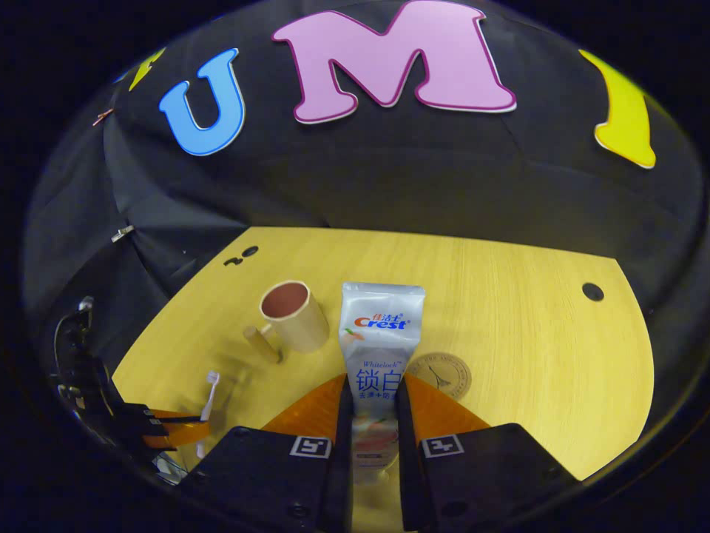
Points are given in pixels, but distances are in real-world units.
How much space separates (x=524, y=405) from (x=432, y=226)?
427 millimetres

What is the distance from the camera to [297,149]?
40.9 centimetres

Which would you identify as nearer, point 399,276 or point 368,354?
point 368,354

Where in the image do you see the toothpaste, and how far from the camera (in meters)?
(380,348), 0.107 meters

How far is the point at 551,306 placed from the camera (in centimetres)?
29.0

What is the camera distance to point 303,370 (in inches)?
12.09

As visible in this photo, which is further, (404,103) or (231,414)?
(404,103)

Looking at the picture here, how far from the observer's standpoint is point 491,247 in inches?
17.50

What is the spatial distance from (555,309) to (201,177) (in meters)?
0.893

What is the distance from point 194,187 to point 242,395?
64.1 centimetres

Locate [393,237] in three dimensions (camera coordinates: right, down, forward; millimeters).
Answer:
(89, -75, 537)

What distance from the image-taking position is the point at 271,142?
0.405 meters

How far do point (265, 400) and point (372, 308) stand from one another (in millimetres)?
284

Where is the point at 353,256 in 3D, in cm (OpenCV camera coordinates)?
(-0.3, -2.4, 51.2)

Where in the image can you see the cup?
(292, 316)

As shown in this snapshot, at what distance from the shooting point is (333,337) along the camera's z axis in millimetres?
351

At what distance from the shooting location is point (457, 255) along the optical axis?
44.6cm

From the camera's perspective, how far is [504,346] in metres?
0.267

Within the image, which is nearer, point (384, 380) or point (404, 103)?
point (384, 380)
